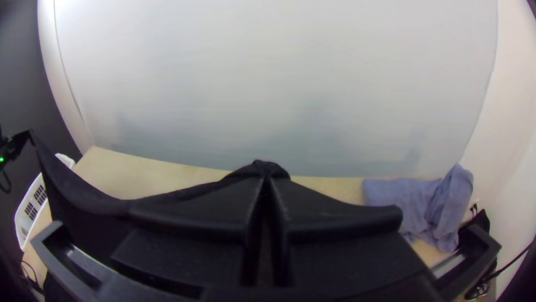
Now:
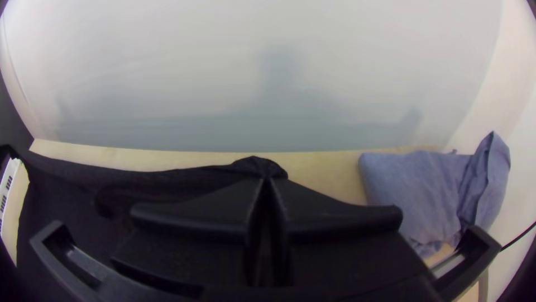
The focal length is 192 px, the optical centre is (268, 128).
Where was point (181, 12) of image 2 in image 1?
[254, 83]
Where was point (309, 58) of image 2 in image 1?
[335, 118]
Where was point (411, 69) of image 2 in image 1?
[409, 121]
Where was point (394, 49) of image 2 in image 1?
[394, 108]
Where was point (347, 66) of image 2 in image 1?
[360, 123]
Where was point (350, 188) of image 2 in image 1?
[356, 200]
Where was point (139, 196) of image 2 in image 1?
hidden
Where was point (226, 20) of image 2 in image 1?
[284, 93]
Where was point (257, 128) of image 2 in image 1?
[298, 163]
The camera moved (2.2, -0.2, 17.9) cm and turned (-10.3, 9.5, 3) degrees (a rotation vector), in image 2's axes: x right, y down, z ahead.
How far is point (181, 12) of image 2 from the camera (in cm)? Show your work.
Same point in image 1: (254, 83)
Lens distortion: too large to triangulate
Depth by eye ≈ 23.3 cm
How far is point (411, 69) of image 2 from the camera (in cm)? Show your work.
Same point in image 1: (409, 121)
Lens distortion: too large to triangulate
Depth by eye ≈ 29.2 cm
